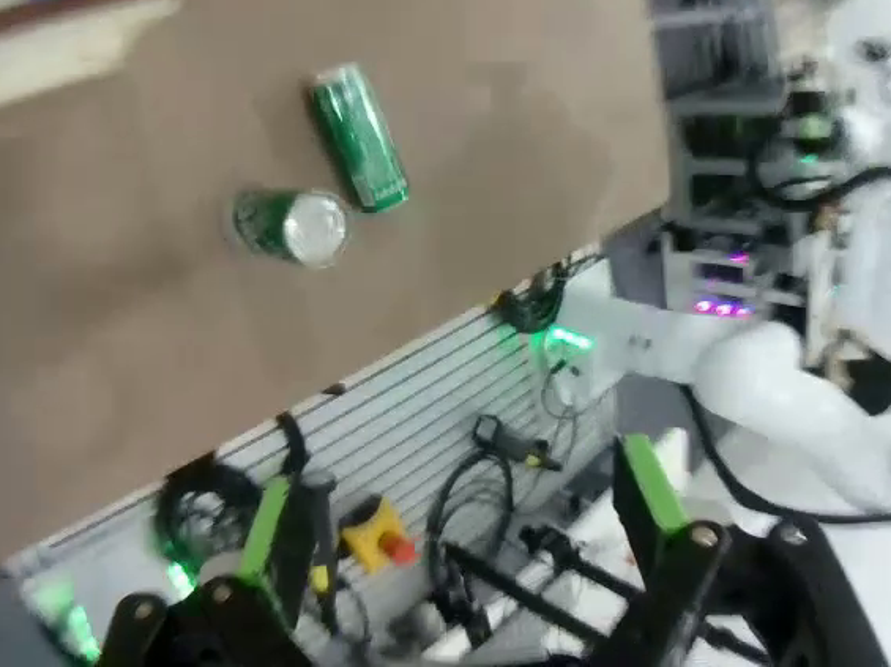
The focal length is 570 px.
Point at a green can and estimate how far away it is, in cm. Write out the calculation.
Position in the image: (347, 111)
Endpoints: (330, 70), (386, 209)
Size in the image = √((386 - 330)² + (209 - 70)²) = 150 px
Real size ≈ 14.0 cm
Distance = focal length · real size / size in the image = 570 · 14.0 / 150 = 53.2 cm
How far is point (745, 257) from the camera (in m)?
2.24
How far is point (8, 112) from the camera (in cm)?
32.4
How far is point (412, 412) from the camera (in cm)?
77.4
